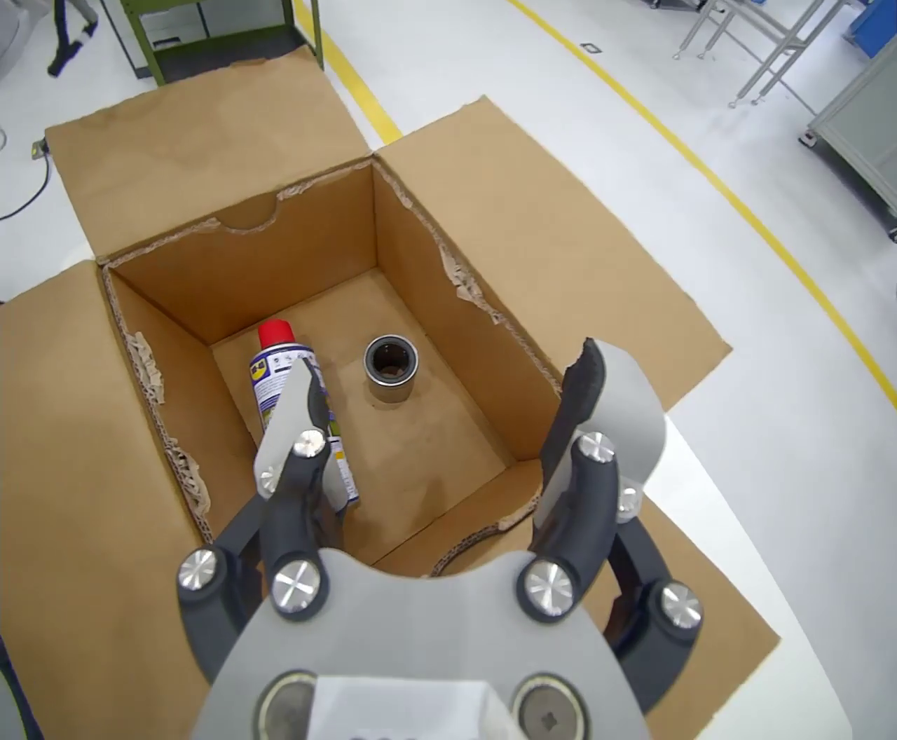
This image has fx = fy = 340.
| the small metal cylinder located at (390,358) size along longest axis | 7.2 centimeters |
| more distant: the red cap located at (275,330) or the cardboard box located at (232,199) | the red cap |
| width of the small metal cylinder located at (390,358) in scene | 4.9 centimeters |
| viewer distance to the small metal cylinder located at (390,358) | 35.6 centimeters |
